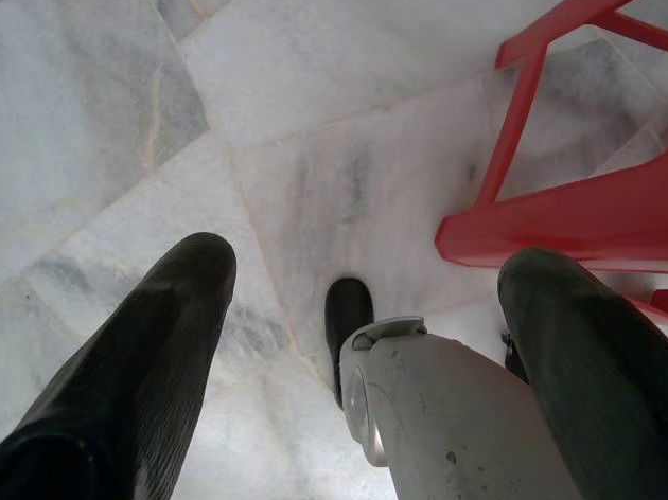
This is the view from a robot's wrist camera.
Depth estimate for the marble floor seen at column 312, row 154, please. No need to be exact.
25 inches.

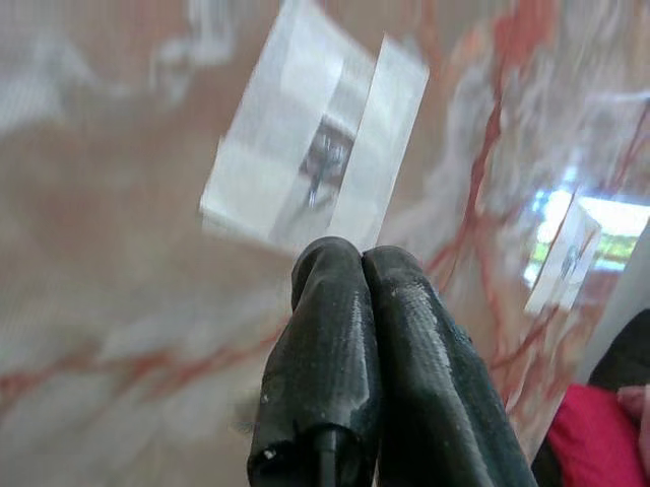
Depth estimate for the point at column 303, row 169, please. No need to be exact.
7 inches.

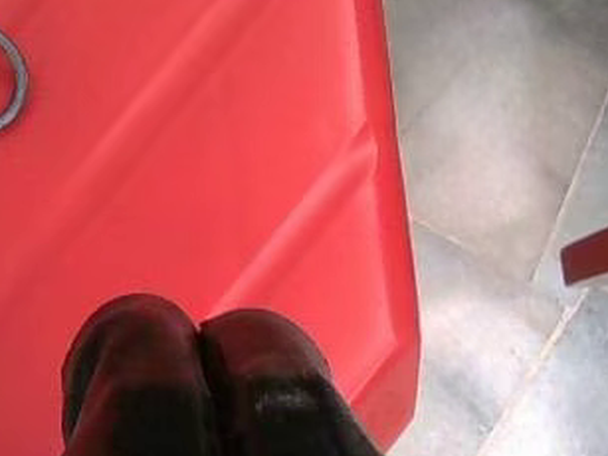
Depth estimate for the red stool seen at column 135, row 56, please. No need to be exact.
7 inches.

